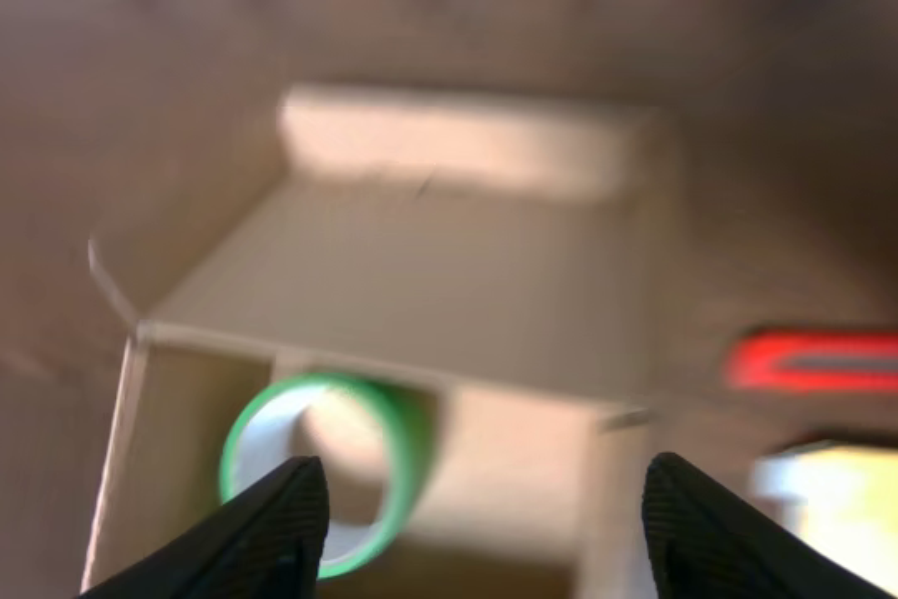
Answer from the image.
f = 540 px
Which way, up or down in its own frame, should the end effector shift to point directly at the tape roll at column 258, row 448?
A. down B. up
A
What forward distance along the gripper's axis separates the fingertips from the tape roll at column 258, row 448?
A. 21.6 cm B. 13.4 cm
B
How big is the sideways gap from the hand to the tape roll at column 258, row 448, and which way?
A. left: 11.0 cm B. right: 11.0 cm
A
